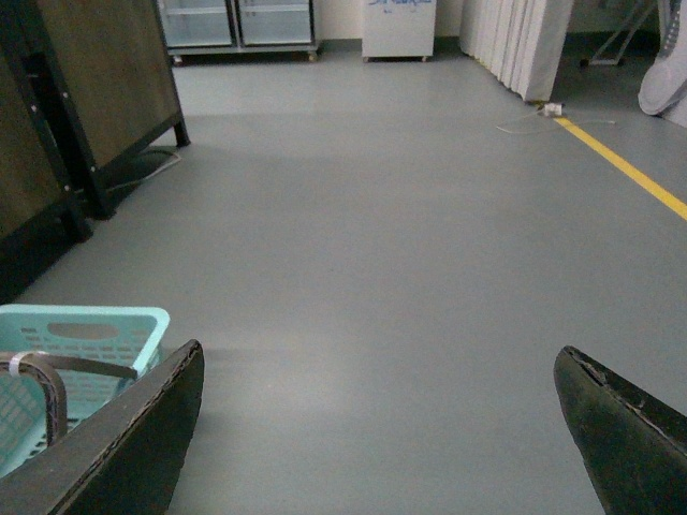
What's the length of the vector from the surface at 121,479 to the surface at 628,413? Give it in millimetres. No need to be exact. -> 87 millimetres
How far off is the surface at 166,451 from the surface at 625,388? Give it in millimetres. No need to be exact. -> 87 millimetres
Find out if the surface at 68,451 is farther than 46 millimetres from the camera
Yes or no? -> yes
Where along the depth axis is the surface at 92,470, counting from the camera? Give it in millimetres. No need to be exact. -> 62 millimetres
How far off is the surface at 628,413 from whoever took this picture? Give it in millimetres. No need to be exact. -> 76 millimetres
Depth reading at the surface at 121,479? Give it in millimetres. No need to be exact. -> 67 millimetres
